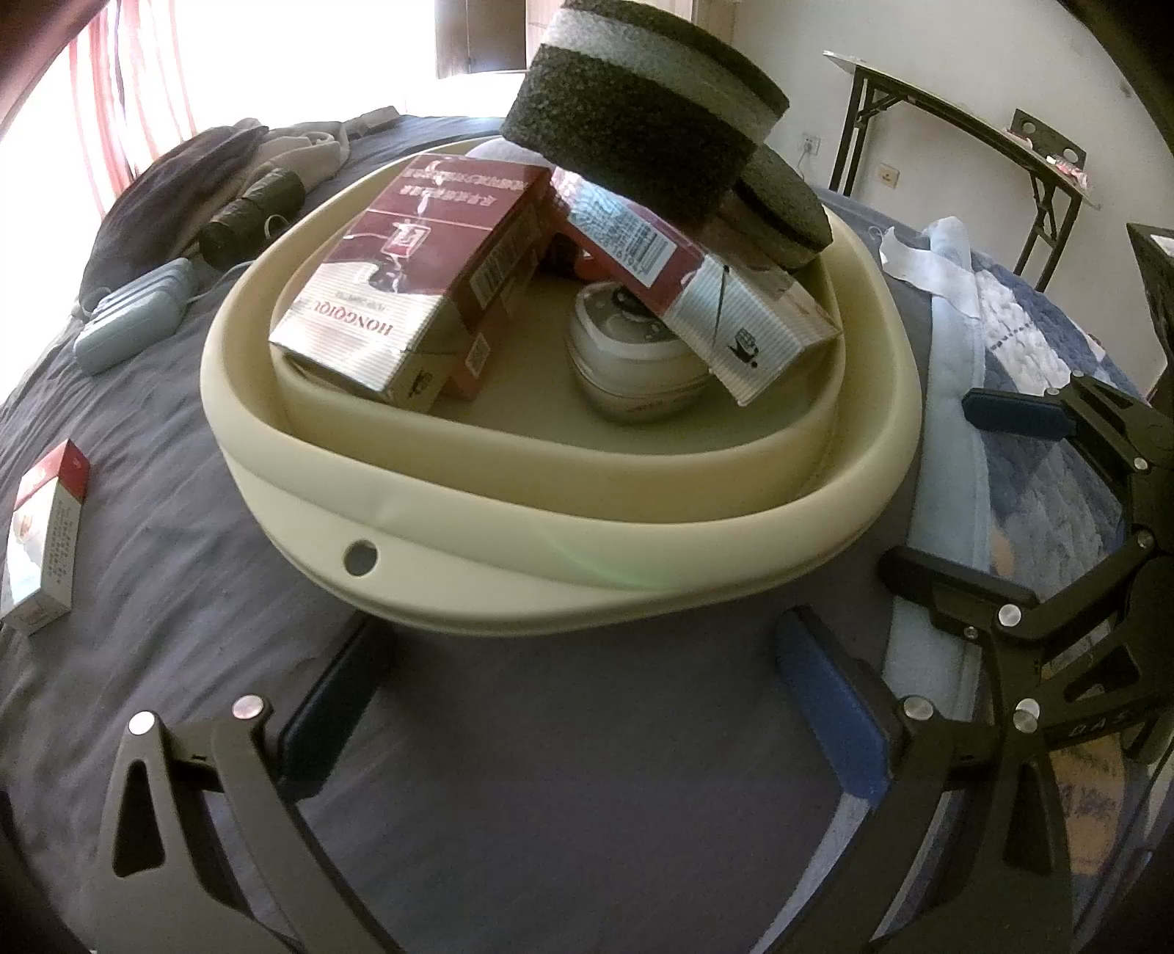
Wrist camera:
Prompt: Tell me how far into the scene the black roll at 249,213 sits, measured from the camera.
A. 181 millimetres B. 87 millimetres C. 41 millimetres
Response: A

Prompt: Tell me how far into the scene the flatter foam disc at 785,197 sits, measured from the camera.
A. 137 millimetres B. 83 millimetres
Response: A

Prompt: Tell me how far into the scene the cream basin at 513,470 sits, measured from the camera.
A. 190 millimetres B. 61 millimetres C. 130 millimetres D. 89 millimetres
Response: D

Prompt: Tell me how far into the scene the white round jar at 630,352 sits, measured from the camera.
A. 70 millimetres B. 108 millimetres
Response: B

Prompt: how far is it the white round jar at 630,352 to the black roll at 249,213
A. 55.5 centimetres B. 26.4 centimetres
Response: B

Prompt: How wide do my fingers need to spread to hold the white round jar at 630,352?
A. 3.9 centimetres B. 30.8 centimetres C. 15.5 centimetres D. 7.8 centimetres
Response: A

